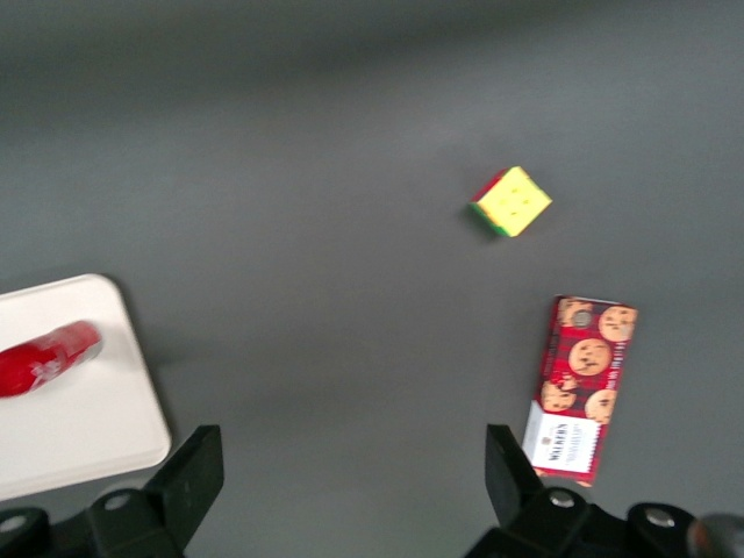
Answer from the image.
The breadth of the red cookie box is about 3.7 in.
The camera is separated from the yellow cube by 19.3 in.
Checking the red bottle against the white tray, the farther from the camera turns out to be the white tray.
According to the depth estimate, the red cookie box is 21.8 in from the camera.
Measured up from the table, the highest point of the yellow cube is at 2.2 in.
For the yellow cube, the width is 2.5 in.
